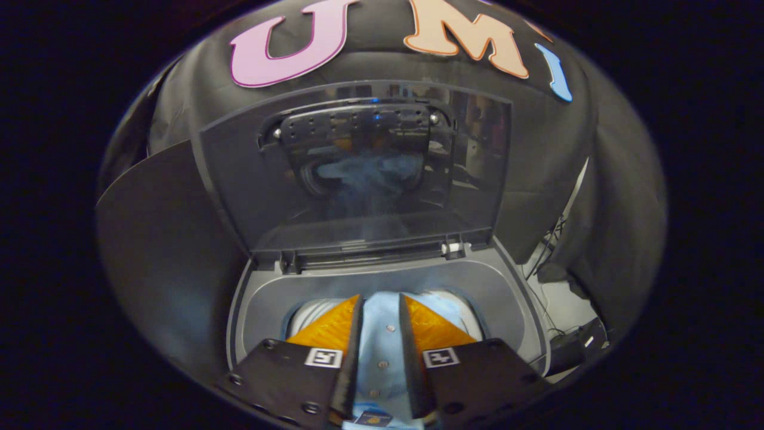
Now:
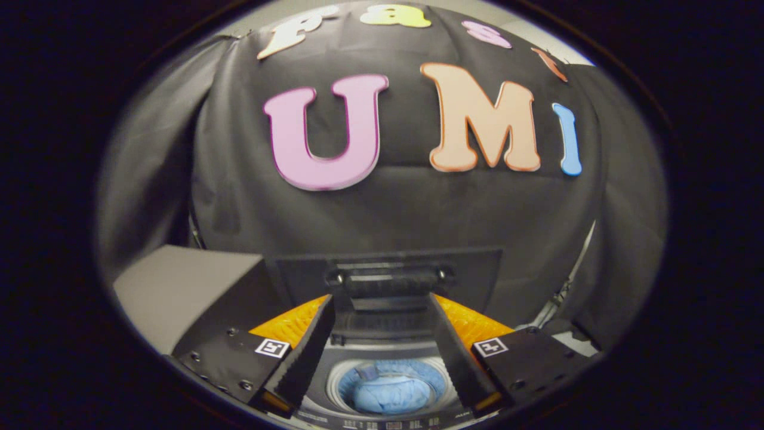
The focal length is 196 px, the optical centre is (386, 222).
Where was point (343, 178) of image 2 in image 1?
[303, 67]
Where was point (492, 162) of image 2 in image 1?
[475, 56]
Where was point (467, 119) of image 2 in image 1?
[443, 22]
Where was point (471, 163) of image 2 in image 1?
[452, 51]
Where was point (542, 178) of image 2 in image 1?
[532, 89]
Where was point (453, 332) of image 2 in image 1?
on the gripper
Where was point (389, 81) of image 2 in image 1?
out of view
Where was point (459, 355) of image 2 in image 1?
on the gripper
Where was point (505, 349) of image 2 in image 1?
on the gripper
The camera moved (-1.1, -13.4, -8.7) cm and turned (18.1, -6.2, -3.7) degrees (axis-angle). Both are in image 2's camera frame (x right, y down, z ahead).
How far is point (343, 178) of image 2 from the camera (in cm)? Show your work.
Same point in image 1: (303, 67)
Lens distortion: too large to triangulate
Estimated depth ~ 39.9 cm
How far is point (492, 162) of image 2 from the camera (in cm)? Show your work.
Same point in image 1: (475, 56)
Lens distortion: too large to triangulate
Estimated depth ~ 38.4 cm
